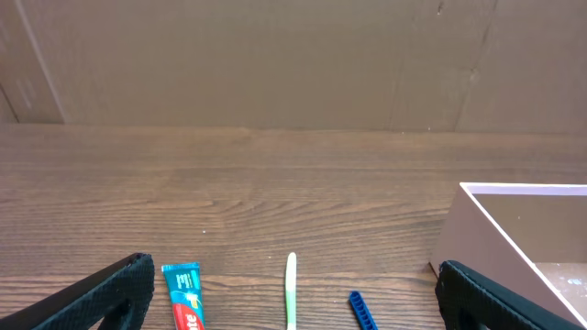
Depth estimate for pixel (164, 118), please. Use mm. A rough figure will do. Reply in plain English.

Close to 594mm.

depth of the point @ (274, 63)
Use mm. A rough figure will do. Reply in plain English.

Approximately 547mm.

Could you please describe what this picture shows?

A robot gripper's view of a wooden surface with a few slim, colourful objects lying on it, an open box to the right and a plain brownish backdrop behind.

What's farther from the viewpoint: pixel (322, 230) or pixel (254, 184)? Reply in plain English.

Pixel (254, 184) is farther.

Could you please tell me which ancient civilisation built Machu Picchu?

The Inca

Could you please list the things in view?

Wooden surface, three slim objects, box, gripper fingers, plain backdrop

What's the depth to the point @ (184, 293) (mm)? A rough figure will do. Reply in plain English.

It's 254mm away.

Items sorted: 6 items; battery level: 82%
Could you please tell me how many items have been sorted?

6 items have been sorted.

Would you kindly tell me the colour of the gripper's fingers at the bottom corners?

The gripper's fingers are black.

